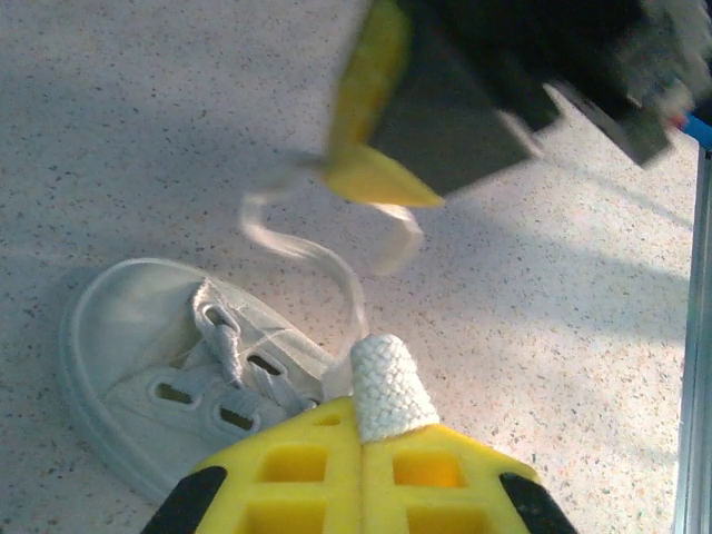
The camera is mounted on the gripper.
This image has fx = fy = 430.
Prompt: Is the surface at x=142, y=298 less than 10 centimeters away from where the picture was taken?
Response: No

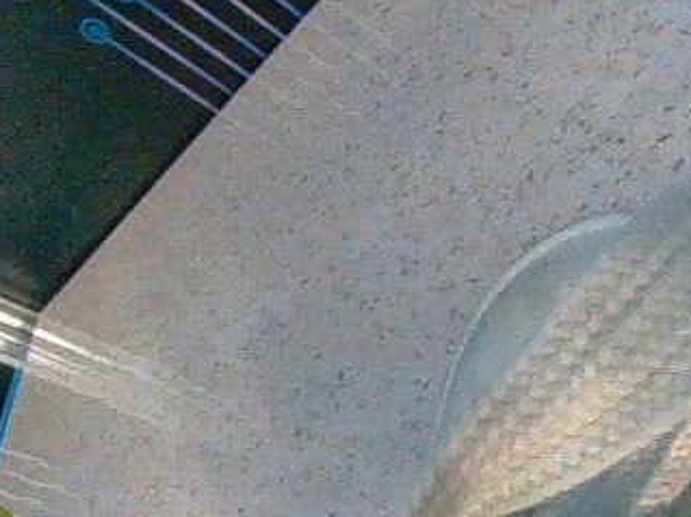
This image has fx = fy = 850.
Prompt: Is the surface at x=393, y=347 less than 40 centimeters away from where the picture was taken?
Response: Yes

